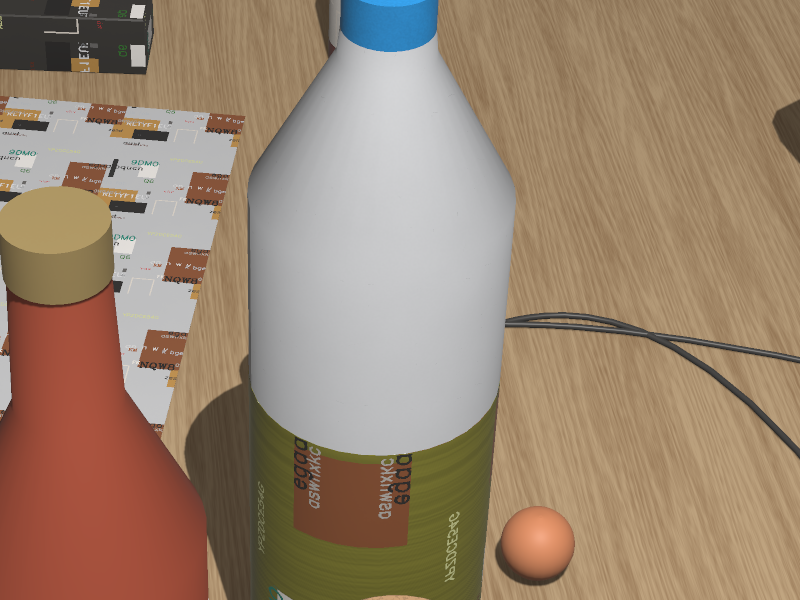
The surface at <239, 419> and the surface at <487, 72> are 31.7 cm apart.
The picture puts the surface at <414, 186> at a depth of 65.6 cm.
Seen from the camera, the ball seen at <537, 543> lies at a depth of 85.9 cm.
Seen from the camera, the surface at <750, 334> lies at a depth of 101.0 cm.
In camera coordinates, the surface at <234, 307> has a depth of 101.1 cm.
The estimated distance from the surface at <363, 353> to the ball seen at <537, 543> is 20.8 cm.
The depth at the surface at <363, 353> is 68.1 cm.
